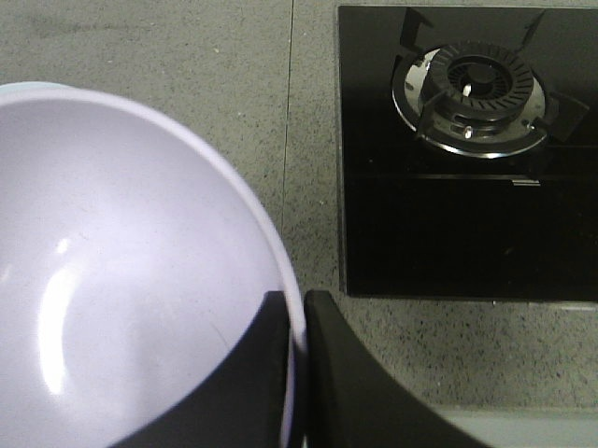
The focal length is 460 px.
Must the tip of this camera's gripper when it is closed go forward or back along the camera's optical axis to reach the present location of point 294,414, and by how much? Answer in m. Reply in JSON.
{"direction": "back", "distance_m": 0.018}

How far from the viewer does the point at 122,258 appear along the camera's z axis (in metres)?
0.169

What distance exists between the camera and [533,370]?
1.192ft

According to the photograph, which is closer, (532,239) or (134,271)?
(134,271)

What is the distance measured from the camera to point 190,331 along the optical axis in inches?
6.36

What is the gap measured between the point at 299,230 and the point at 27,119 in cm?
31.2

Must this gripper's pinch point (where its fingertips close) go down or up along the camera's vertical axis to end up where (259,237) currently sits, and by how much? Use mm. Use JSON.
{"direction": "up", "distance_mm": 21}

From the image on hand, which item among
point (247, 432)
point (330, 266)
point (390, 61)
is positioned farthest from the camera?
point (390, 61)

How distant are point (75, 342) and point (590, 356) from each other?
378mm

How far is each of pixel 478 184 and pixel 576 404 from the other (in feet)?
0.667

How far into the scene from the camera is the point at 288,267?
11.5cm

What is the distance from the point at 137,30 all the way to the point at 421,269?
0.460m

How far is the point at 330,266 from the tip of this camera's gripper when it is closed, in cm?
29.4

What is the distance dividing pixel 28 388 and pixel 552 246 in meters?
0.411

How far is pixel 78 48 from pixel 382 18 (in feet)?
1.261

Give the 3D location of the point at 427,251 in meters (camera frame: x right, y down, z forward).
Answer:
(0.116, 0.038, 0.414)

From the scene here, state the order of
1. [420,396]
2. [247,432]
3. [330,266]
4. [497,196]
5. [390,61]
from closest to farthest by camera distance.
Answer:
[247,432]
[420,396]
[330,266]
[497,196]
[390,61]

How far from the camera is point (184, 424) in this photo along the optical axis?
0.062m

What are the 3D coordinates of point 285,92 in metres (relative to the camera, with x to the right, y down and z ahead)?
(-0.014, -0.134, 0.530)

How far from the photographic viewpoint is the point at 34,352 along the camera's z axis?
0.163m

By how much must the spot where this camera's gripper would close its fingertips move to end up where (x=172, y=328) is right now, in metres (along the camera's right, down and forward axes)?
(-0.044, 0.012, 0.043)

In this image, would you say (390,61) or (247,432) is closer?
(247,432)

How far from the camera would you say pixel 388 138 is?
1.595 feet

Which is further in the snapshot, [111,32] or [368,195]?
[111,32]

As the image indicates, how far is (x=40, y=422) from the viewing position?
0.510 feet

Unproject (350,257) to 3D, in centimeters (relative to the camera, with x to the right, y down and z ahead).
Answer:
(4.8, 4.3, 41.1)

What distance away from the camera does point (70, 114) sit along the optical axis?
0.136 meters
